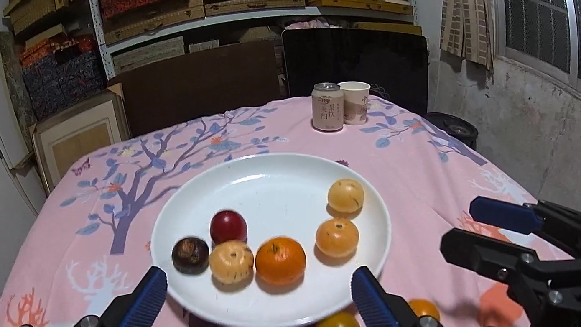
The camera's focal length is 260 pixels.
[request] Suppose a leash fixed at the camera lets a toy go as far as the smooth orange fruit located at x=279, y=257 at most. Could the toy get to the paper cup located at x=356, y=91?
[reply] no
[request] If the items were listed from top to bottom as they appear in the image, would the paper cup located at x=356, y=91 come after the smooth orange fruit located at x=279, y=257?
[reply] no
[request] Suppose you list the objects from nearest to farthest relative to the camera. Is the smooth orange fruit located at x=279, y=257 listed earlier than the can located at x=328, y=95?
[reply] yes
